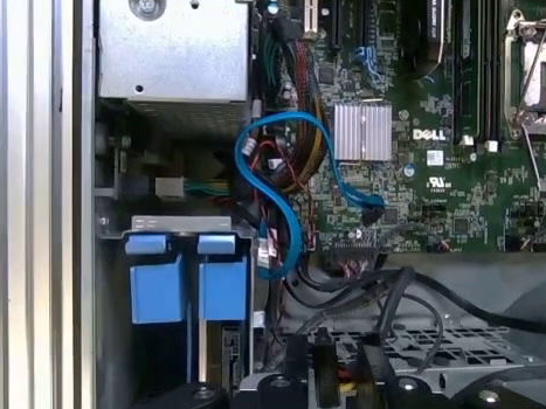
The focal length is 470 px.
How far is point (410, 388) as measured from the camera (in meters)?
0.108

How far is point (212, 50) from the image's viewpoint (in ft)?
0.665

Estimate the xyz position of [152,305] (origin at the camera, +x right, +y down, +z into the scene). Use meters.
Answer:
(-0.054, 0.045, 0.209)

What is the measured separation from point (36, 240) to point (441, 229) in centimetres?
30.9

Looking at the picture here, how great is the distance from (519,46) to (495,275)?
18.7 cm

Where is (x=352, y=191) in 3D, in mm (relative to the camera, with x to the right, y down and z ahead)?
(61, -10, 352)

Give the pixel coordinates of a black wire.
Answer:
[393,300]

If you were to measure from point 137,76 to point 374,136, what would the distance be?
20.0 cm

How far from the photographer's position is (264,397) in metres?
0.102

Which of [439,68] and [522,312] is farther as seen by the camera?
[439,68]

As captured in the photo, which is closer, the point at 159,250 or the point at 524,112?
the point at 159,250

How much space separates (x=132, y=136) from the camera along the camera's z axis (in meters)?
0.233

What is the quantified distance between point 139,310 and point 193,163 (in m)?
0.156

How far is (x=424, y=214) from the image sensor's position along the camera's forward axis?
0.358 m

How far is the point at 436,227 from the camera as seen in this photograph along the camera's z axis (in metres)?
0.360

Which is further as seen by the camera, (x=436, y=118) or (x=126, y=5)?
(x=436, y=118)

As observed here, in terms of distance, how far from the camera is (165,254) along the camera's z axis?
0.216m

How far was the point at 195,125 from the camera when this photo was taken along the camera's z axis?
0.272 meters
